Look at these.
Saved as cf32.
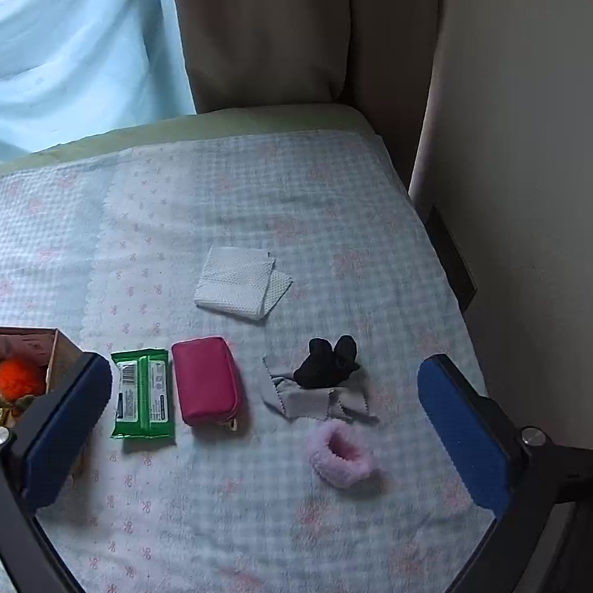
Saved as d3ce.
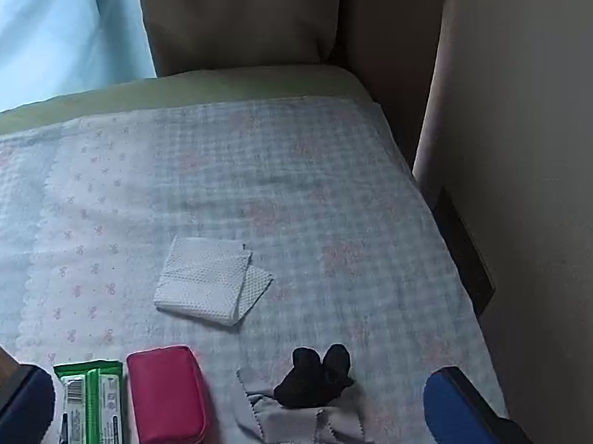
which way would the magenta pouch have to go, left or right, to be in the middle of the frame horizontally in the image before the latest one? Right.
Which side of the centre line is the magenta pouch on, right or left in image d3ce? Left.
